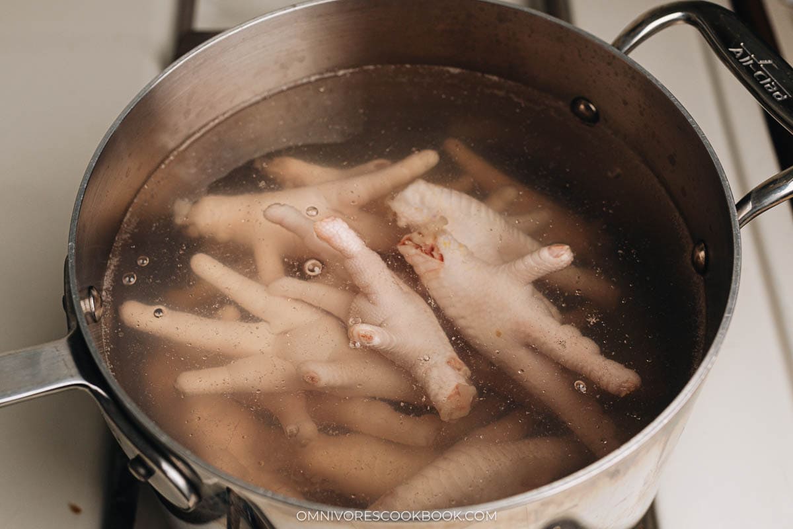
length (the raw chicken foot at (271, 349)) (centimeters): 11.0
the raw chicken foot at (271, 349) depth from viewpoint (centimeters): 43.2
